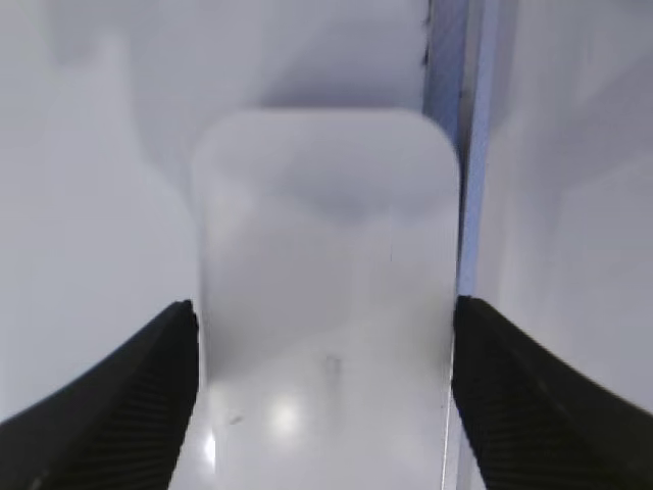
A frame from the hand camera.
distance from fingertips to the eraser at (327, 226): 0.026 m.
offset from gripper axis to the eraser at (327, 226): Right: 0.001 m; up: 0.025 m.
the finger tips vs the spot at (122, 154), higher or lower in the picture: Lower.
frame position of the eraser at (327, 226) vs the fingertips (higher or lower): Higher.
